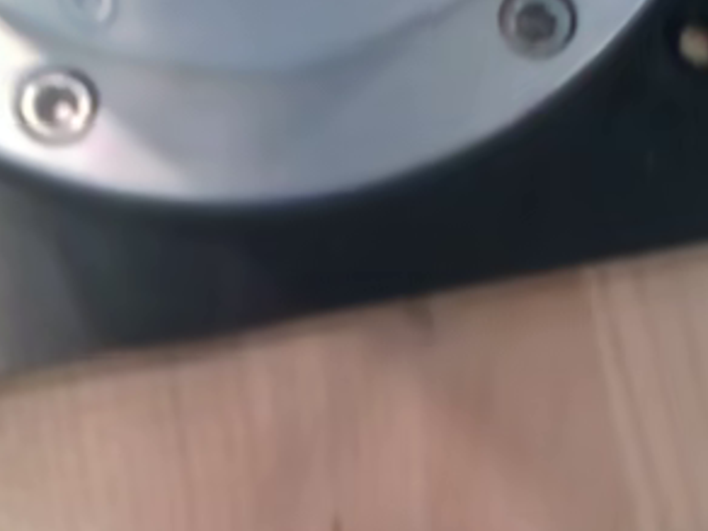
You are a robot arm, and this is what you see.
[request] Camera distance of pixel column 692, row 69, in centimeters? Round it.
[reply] 16 centimeters
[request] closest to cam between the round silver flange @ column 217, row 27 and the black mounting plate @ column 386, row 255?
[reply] the round silver flange
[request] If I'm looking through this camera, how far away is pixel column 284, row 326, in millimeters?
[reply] 176 millimeters
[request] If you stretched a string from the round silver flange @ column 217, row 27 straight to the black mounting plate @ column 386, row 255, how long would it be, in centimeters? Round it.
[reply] 5 centimeters
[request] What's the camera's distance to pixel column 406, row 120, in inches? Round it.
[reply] 6 inches
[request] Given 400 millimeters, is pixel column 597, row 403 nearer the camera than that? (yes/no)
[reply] yes
